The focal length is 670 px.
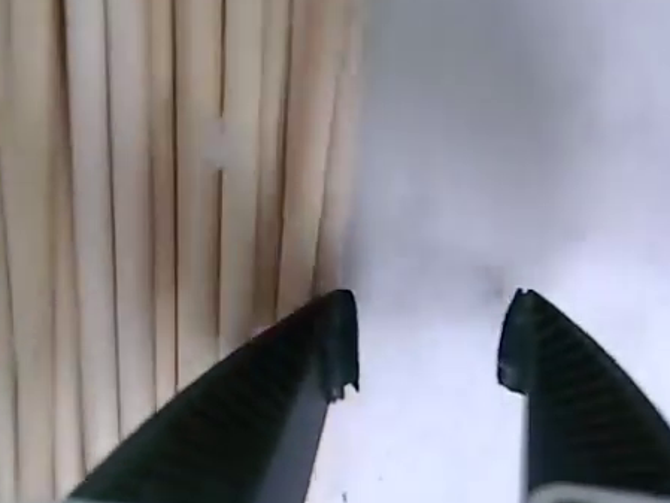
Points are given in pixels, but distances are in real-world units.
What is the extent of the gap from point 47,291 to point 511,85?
0.096 m

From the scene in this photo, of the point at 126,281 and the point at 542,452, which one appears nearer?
the point at 542,452

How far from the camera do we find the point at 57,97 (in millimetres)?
122

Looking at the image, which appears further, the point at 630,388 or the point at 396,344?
the point at 396,344

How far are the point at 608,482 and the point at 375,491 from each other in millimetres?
74

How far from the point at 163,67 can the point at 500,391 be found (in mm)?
93

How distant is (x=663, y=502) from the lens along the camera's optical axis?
0.079m

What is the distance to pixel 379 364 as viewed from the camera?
0.458 feet

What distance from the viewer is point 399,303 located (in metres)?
0.136

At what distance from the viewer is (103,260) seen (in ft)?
0.434

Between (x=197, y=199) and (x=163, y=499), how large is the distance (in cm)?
5.8

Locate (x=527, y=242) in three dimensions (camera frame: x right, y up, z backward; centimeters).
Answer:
(3.8, 0.2, -13.2)

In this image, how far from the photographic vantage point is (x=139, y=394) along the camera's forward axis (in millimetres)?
142

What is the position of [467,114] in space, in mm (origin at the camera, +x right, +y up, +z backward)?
(25, 26, -124)

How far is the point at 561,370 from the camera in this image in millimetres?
105

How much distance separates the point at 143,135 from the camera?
0.125 meters

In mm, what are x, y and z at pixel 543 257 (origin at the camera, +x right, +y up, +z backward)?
(42, -1, -133)

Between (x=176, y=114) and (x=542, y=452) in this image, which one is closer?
(x=542, y=452)

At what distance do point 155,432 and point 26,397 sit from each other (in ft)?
0.179

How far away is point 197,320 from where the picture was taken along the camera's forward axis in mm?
137

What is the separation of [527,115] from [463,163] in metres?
0.015
